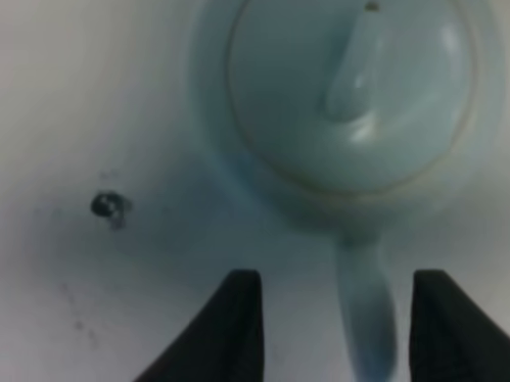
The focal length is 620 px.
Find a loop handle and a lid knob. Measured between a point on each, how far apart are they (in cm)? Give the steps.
Loop handle: pixel (368, 315), depth ≈ 19.4 cm
Lid knob: pixel (353, 76), depth ≈ 18.9 cm
Offset in the image plane ≈ 7.4 cm
Depth offset = 19.4 - 18.9 = 0.5 cm
Distance = sqrt(offset in the image plane^2 + depth offset^2) = sqrt(7.4^2 + 0.5^2) = 7.4 cm
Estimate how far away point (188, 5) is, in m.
0.185
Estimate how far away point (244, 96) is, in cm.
18.8
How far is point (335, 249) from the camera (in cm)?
19.2
